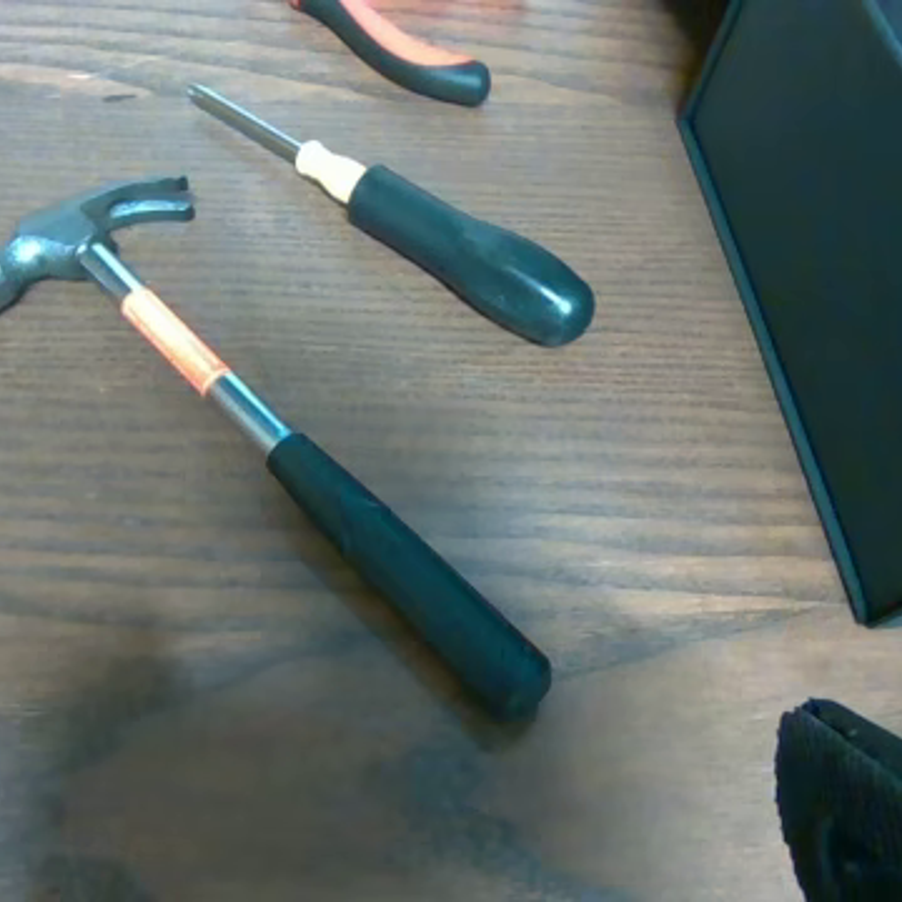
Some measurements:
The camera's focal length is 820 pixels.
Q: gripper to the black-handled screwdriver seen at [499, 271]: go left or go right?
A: Right, I think.
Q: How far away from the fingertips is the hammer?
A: approx 17.2 centimeters
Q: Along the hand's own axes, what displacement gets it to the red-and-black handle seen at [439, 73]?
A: Move 1.7 centimeters to the right, 6.7 centimeters up and 22.2 centimeters forward.
